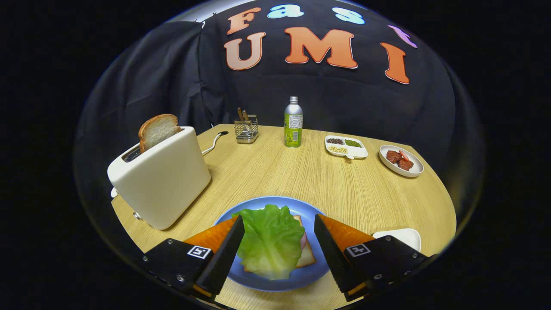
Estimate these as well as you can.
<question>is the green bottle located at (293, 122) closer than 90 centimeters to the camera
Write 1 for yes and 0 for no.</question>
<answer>1</answer>
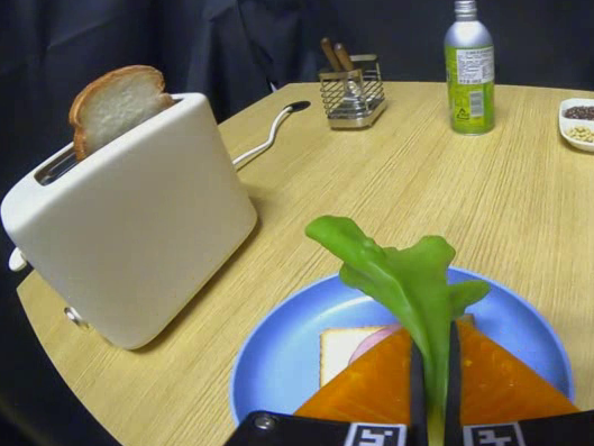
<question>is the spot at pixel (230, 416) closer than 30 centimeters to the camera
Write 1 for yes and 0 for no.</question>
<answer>1</answer>
